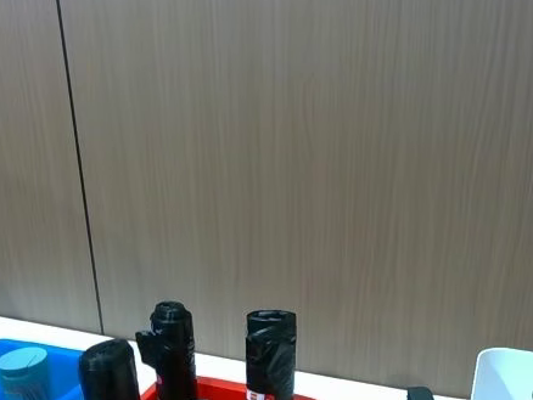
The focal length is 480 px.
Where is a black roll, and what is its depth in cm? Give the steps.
Pixel: (269, 327)
Endpoints: (247, 396), (291, 396)
Span in pixels = 291 - 247 = 44 px
Actual span ≈ 4.0 cm
Distance = focal length × actual span / span in pixels = 480 × 4.0 / 44 = 43.6 cm
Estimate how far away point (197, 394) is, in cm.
48.3
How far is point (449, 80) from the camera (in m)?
0.492
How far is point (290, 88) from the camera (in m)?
0.546
